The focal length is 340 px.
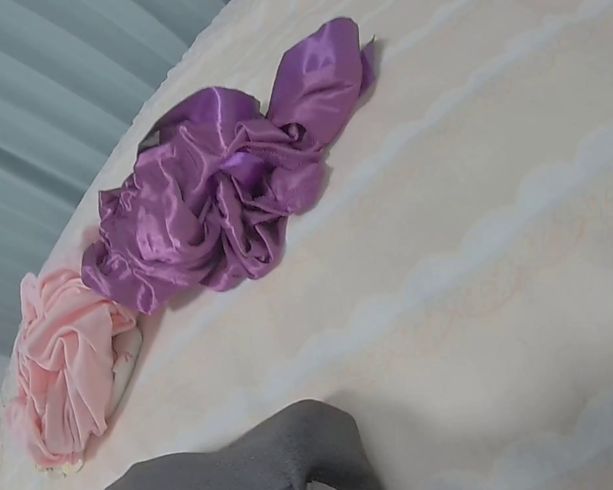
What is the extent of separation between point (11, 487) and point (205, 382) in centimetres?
77.2

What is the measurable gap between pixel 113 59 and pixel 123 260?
4.330ft

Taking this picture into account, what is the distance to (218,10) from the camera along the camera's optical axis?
1160mm

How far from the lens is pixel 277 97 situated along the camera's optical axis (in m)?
0.239

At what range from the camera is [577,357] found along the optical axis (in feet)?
0.279

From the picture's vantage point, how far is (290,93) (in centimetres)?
22.9

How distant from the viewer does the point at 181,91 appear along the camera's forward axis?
652 mm

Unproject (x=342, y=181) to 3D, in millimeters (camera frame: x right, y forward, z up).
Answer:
(20, 196, 36)

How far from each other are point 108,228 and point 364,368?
0.239 m

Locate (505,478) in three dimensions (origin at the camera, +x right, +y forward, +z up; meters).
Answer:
(0.062, 0.080, -0.068)

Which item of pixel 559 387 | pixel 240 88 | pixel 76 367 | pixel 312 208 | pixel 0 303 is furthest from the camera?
pixel 0 303

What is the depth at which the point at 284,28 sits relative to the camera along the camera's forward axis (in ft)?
1.330

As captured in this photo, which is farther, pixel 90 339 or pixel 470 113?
pixel 90 339

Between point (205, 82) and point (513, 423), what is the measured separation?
601mm

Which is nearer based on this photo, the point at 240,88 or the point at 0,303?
the point at 240,88

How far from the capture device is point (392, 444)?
0.357 ft

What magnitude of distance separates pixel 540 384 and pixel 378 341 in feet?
0.209

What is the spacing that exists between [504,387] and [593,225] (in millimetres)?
64

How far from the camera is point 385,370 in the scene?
0.413 ft

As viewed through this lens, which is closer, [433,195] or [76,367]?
[433,195]

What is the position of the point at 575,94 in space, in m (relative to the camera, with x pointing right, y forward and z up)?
(0.116, 0.125, 0.070)

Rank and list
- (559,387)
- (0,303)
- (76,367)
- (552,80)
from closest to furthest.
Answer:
(559,387), (552,80), (76,367), (0,303)

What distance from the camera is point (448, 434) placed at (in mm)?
99
